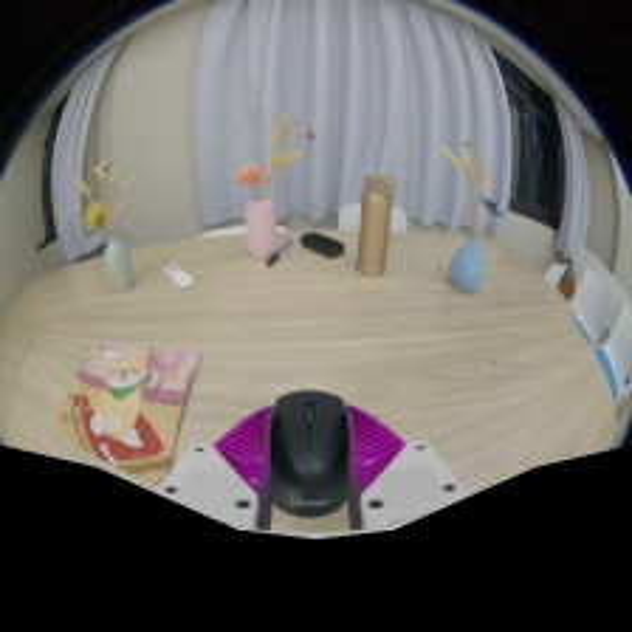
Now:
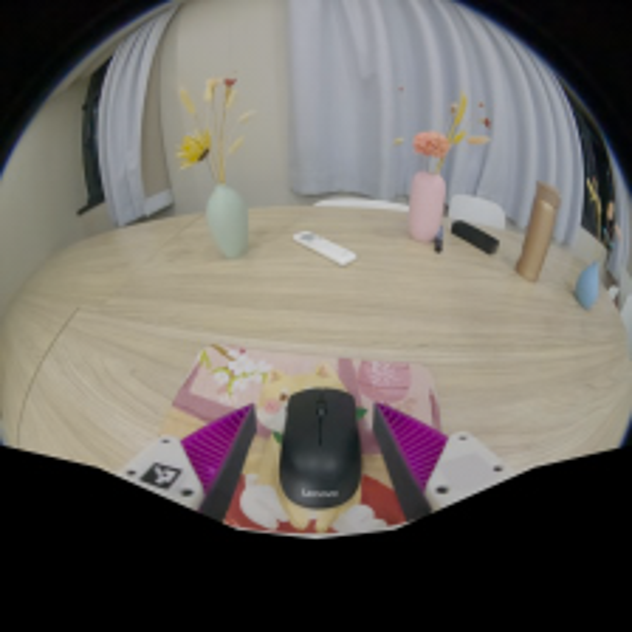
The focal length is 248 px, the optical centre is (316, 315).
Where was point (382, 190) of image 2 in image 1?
hidden
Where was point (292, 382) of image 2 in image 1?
[124, 362]
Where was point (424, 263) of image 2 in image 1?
[249, 277]
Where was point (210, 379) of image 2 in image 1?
[93, 363]
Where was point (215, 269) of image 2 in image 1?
[112, 299]
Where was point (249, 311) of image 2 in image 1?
[120, 325]
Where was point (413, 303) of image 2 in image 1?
[216, 310]
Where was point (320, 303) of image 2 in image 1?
[156, 316]
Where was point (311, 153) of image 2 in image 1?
[210, 188]
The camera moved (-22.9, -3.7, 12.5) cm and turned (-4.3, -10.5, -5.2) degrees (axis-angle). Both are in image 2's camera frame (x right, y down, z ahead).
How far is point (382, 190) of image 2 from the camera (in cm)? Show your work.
Match in image 1: hidden, so can't triangulate
Depth by eye ~ 85.6 cm
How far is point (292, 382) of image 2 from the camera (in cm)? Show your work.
Match in image 1: (124, 362)
Lens distortion: too large to triangulate
Depth by eye ~ 23.2 cm
